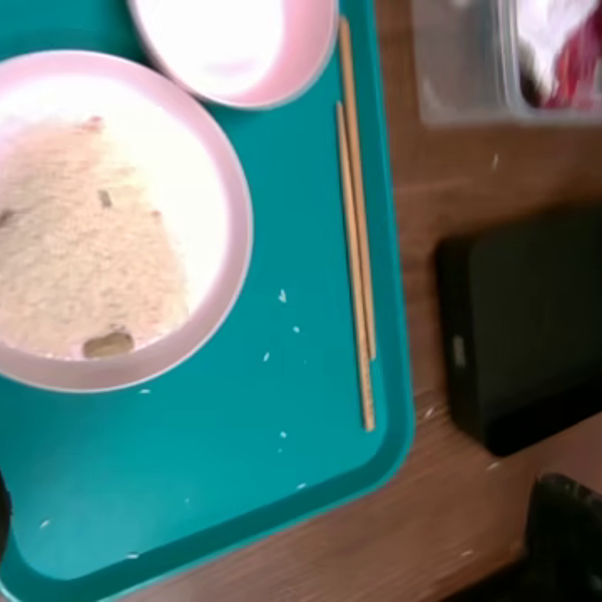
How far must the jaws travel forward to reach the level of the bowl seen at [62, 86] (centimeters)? 24.3
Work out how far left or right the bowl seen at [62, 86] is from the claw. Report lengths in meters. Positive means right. -0.112
